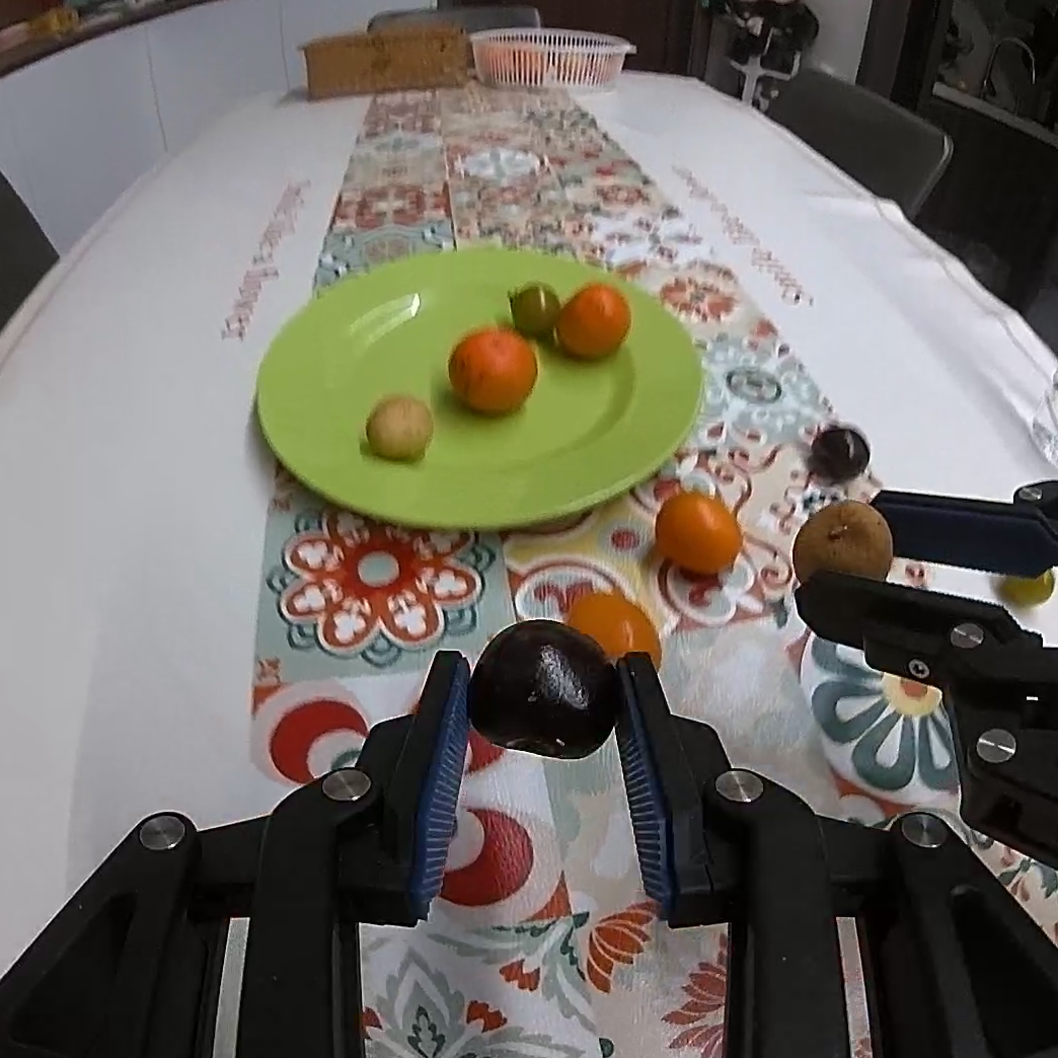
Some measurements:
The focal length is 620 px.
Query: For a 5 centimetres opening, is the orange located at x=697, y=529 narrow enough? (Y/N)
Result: Y.
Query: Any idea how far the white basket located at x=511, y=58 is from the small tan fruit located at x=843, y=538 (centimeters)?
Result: 92.9
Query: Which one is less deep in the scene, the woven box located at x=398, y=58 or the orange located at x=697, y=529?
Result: orange
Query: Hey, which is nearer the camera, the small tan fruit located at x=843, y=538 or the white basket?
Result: small tan fruit
